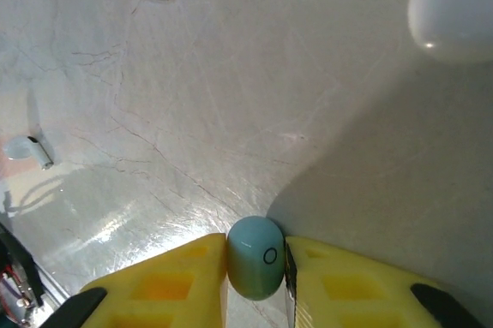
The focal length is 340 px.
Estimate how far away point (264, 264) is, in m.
0.08
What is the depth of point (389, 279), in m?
0.07
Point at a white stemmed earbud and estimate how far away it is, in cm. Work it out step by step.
Position in the image: (21, 146)
Endpoints: (6, 143), (48, 156)
Apparent size = sqrt((48 - 6)^2 + (156 - 143)^2) = 44 px
Physical size: about 2.8 cm
Depth = focal length * physical size / apparent size = 340 * 2.8 / 44 = 21.6 cm
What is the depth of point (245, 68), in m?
0.08
